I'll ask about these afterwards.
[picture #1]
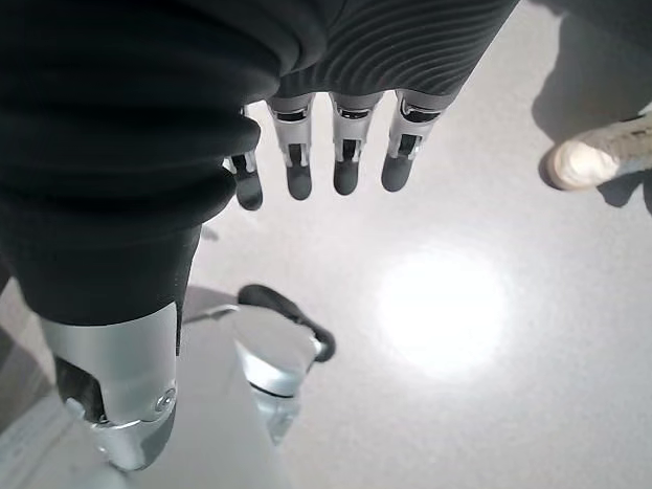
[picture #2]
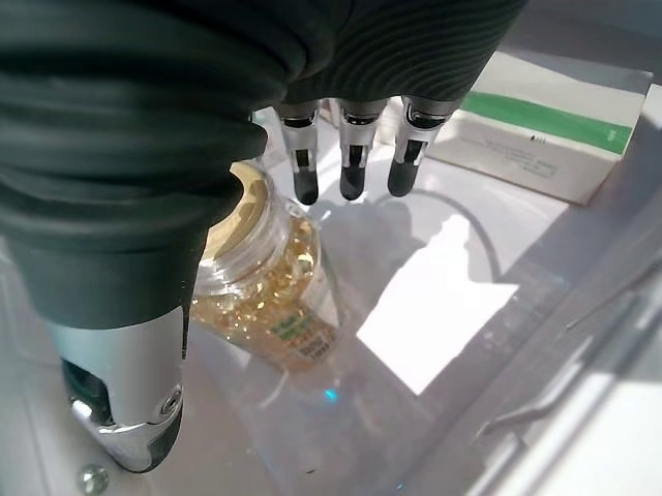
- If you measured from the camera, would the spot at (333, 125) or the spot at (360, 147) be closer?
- the spot at (360, 147)
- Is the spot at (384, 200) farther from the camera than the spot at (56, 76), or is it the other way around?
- the spot at (384, 200)
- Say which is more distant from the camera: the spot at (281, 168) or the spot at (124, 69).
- the spot at (281, 168)
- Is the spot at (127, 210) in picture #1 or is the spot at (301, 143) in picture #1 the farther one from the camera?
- the spot at (301, 143) in picture #1
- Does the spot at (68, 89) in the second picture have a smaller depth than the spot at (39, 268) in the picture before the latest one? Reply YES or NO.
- YES
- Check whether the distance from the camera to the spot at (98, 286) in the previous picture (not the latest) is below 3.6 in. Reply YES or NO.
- YES
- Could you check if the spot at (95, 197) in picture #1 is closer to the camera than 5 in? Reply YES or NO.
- YES
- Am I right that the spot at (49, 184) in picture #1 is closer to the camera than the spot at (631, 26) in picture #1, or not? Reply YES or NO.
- YES
